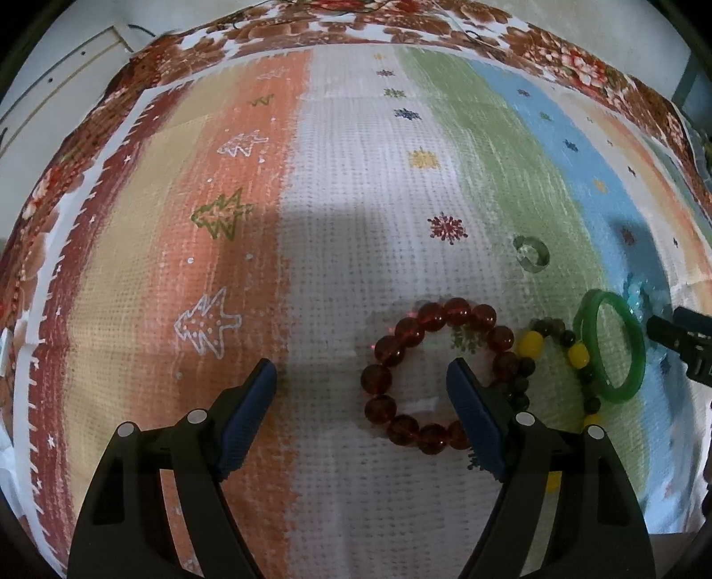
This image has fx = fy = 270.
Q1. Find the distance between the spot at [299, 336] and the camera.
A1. 12.1 cm

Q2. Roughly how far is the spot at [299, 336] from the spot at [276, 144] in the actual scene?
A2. 14.4 cm

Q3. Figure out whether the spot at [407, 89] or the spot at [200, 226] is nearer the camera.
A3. the spot at [200, 226]

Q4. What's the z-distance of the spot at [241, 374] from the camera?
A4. 11.3 cm

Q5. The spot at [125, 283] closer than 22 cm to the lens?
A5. yes

